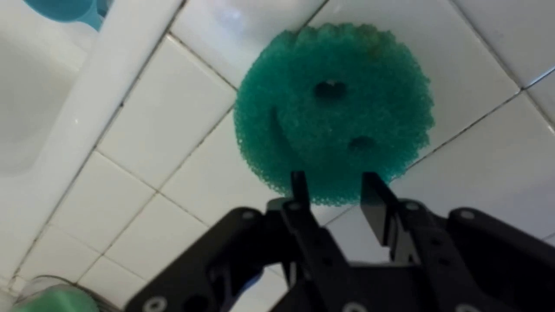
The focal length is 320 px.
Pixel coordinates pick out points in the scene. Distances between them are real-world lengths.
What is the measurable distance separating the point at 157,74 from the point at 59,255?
23.3 centimetres

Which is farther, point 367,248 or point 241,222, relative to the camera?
point 367,248

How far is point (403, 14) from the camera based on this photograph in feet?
0.54

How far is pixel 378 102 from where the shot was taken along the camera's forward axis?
0.16 m

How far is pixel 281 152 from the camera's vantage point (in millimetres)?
172

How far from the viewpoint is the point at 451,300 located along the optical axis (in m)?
0.07

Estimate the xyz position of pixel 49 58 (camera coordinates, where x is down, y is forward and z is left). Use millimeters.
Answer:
(-121, 391, 281)

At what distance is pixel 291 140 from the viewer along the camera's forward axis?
168 mm

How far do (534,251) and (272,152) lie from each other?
115 millimetres

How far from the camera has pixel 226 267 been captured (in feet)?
0.32

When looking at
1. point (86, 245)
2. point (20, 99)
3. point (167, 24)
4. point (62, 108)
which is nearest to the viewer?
point (167, 24)

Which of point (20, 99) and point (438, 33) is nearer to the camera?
point (438, 33)

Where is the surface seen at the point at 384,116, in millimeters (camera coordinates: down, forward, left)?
(-20, 159, -53)

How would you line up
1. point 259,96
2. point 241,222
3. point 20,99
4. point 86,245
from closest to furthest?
point 241,222
point 259,96
point 86,245
point 20,99

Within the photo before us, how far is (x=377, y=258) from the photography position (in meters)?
0.26

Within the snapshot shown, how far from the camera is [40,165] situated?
25.5 centimetres

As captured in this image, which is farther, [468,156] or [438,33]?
[468,156]

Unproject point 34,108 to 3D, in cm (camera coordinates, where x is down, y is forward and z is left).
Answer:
(-5.3, 35.2, 27.0)

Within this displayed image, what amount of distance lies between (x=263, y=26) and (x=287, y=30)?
0.049 ft

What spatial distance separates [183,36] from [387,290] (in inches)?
6.61

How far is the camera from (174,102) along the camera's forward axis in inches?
8.17

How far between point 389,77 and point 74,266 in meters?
0.34
